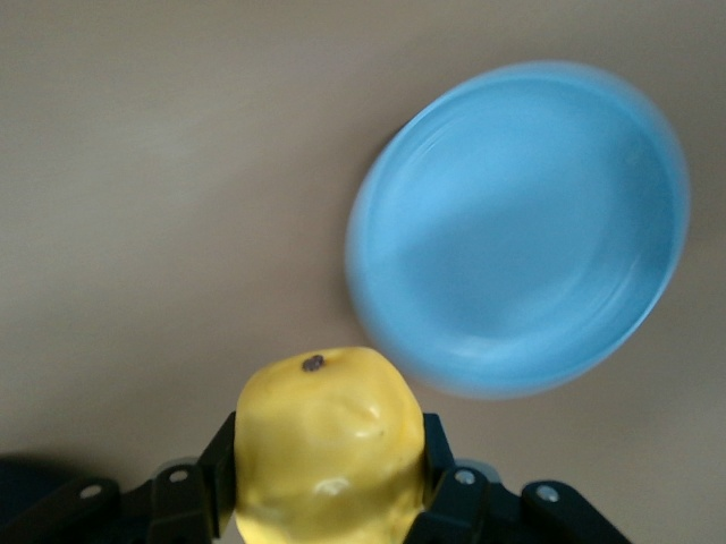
between the spot at pixel (531, 508) and the spot at pixel (292, 229) which is further from camera
Reply in plain English.
Answer:
Looks like the spot at pixel (292, 229).
quick q: the spot at pixel (290, 381) under 0.06m from the cam?
Answer:
No.
I'd like to know how much farther the spot at pixel (371, 160) is than the spot at pixel (463, 518) from where the camera is. In m, please. Reply in plain English.
Answer:
0.180m.
Give me the direct distance from the spot at pixel (131, 379) to the spot at pixel (292, 229). In m, please. Reply in plain English.
Answer:
0.166m or so.
What's the depth to the spot at pixel (131, 379) in m? Reply in plain English.
Answer:
0.319m from the camera.
is the spot at pixel (487, 456) closer than 0.46m to the camera
Answer:
Yes.
